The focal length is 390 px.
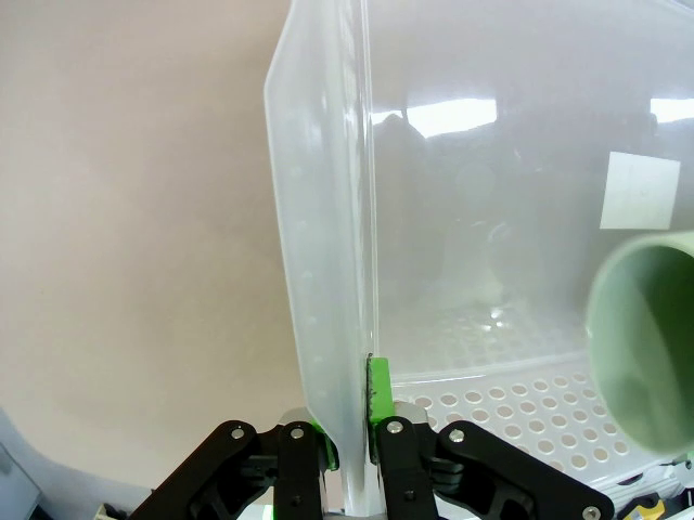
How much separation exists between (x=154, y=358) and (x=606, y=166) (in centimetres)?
27.8

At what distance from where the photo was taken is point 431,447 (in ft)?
0.30

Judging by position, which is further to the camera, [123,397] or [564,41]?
[123,397]

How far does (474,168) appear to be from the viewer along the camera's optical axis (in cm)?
16.2

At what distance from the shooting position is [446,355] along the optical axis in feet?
0.69

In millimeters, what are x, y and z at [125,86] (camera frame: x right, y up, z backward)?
(-104, 84, -150)

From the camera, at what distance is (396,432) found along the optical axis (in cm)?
9.6

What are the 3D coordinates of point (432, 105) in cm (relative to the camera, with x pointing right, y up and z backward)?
(3.6, 6.7, -15.2)

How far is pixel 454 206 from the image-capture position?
0.559 ft

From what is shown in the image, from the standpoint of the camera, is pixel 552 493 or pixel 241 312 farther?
pixel 241 312

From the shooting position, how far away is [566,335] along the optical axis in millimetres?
206

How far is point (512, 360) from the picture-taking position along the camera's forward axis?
211mm

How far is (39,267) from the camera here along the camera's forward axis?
0.660 feet

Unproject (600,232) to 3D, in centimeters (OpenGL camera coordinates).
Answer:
(13.0, 1.7, -17.2)

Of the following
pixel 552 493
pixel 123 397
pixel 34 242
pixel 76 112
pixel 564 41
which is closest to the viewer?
pixel 552 493

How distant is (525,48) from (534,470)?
0.518ft

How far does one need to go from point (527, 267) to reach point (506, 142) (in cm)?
6.3

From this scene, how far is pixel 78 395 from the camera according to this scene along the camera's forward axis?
0.26 meters

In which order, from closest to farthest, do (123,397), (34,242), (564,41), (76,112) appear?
1. (564,41)
2. (76,112)
3. (34,242)
4. (123,397)

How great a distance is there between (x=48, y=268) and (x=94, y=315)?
0.04m

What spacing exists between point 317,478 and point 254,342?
5.29 inches

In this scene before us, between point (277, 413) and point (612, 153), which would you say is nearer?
point (612, 153)

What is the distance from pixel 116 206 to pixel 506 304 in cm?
21.0
